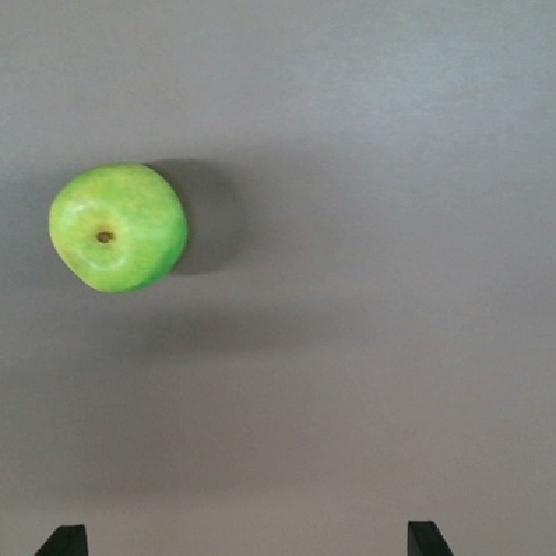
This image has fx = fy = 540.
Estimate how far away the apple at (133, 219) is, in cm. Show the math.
Real size: about 8.1 cm
Endpoints: (61, 256), (178, 197)
Size in the image = sqrt((178 - 61)^2 + (256 - 197)^2) = 131 px
Distance = focal length * real size / size in the image = 540 * 8.1 / 131 = 33.4 cm
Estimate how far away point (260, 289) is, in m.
0.396
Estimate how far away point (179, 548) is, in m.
0.487
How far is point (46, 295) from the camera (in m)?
0.408
